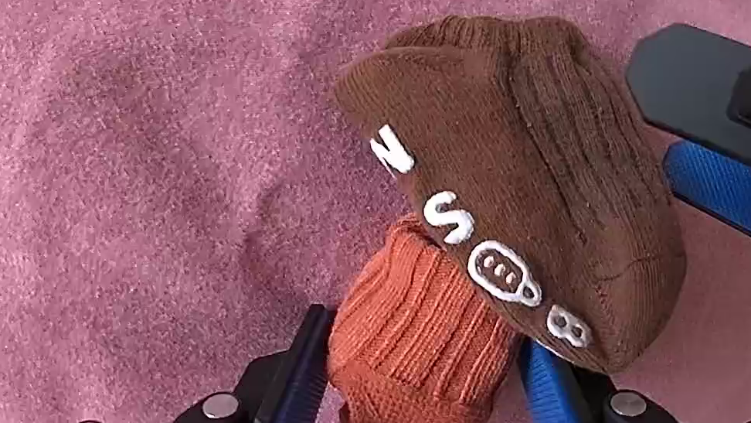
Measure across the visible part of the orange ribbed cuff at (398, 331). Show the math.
Actual span ≈ 3.9 cm
Edges: (339, 307), (505, 376)
Apparent span = √((505 - 339)² + (376 - 307)²) = 180 px
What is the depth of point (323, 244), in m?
0.110
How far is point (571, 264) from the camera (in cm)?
8.5
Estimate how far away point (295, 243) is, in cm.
10.7
